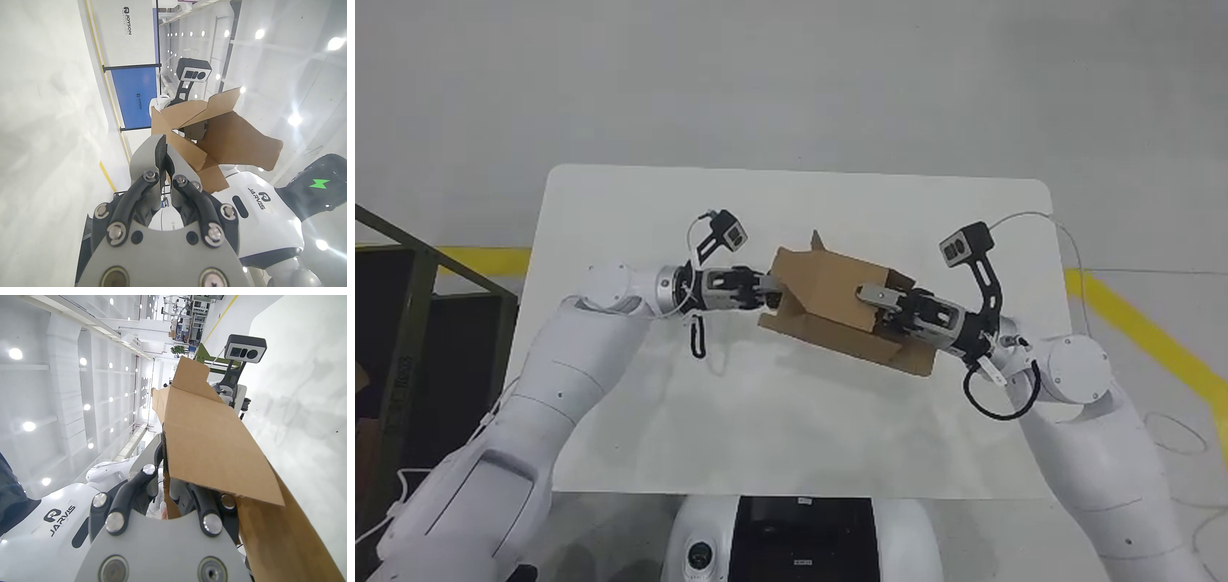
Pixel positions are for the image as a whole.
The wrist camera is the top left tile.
What is the depth value of the cardboard panel at (x=233, y=141)? In meters, please.
Answer:
0.16 meters from the camera.
how far the cardboard panel at (x=233, y=141) from pixel (x=244, y=106)
In meters, please.
Answer:
It comes to 5.22 meters.
How far away does pixel (x=154, y=160) sit from the point where this was shot? In meters, please.
Answer:
Around 0.10 meters.
Which is at a greater distance from the camera, pixel (x=244, y=106) or pixel (x=188, y=37)?
Answer:
The more distant is pixel (x=188, y=37).
Let me know the depth of pixel (x=49, y=51). In meters, please.
Answer:
It's roughly 0.24 meters from the lens.
Relative to the camera, is pixel (x=222, y=20) farther off than pixel (x=173, y=226)? True or false?
Answer:
true
Could you estimate how far pixel (x=171, y=46) is from the camera? In meters, please.
Answer:
Depth: 6.11 meters.
What is the distance between pixel (x=173, y=226) and pixel (x=188, y=37), measured point to point? In meters, please.
Answer:
About 7.52 meters.
